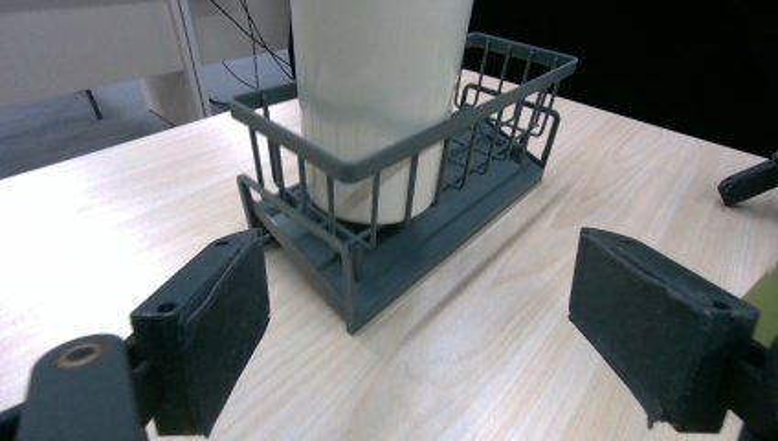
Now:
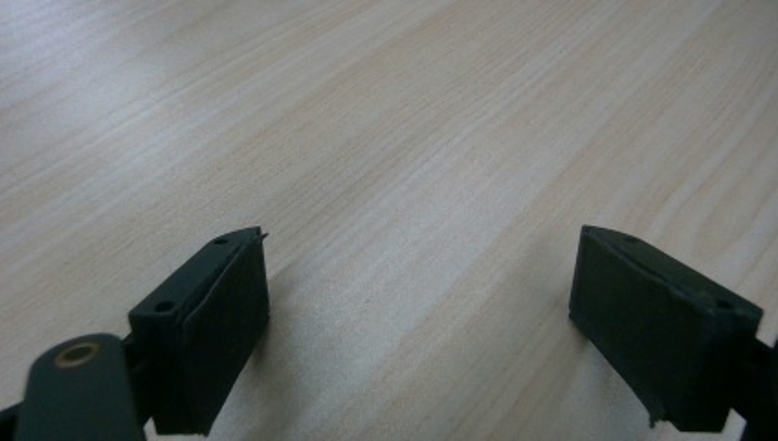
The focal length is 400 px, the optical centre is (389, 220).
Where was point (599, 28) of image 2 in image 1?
out of view
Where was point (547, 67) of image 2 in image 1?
out of view
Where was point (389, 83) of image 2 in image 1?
out of view
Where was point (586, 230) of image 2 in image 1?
on the gripper
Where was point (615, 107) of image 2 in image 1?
out of view
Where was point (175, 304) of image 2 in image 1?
on the gripper
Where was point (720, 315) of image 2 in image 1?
on the gripper
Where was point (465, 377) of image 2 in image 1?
out of view
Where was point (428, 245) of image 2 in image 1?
out of view
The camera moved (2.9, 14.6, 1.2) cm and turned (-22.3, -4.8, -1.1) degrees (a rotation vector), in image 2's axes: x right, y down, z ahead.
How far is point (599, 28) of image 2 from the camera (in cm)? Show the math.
Same point in image 1: out of view, so can't triangulate
Estimated depth ≈ 16.1 cm
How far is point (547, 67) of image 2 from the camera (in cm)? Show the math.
Same point in image 1: out of view, so can't triangulate
Estimated depth ≈ 14.9 cm
